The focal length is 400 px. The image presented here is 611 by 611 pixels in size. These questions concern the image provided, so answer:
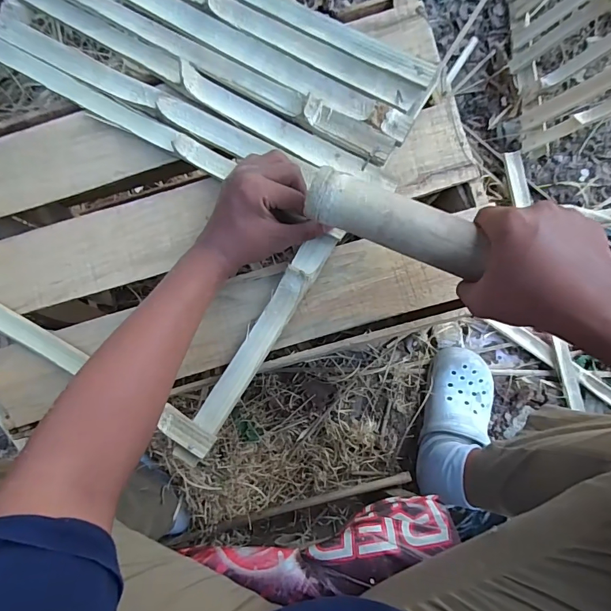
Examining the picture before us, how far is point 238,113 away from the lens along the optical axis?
0.46 metres

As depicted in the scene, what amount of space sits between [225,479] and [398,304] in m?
0.44

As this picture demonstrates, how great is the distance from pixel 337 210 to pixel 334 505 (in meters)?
0.59

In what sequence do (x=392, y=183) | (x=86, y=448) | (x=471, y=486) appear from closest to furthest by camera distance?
1. (x=86, y=448)
2. (x=392, y=183)
3. (x=471, y=486)

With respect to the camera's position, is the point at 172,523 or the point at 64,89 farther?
the point at 172,523

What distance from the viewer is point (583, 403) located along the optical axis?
0.71 m

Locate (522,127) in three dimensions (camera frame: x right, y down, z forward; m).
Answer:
(0.392, -0.320, 0.797)

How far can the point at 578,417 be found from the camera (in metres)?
0.52

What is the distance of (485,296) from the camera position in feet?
1.14

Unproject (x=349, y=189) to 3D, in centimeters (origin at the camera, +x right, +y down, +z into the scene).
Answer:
(3.6, -9.8, 36.1)

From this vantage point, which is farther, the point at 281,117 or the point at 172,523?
the point at 172,523

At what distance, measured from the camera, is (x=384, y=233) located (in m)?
0.36

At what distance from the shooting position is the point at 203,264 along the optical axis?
380 millimetres

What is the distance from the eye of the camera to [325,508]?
2.427 feet

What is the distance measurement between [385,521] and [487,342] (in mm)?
401

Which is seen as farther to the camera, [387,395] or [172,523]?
[387,395]

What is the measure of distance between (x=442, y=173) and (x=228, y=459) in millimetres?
543

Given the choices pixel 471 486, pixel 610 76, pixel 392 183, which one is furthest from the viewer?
pixel 610 76

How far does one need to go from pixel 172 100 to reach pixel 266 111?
0.343ft

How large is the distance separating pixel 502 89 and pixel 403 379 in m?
0.58

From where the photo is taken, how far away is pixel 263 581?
472 mm

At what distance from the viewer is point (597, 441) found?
1.347 ft

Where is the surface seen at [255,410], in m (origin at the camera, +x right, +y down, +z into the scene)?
(-0.097, 0.201, 0.741)
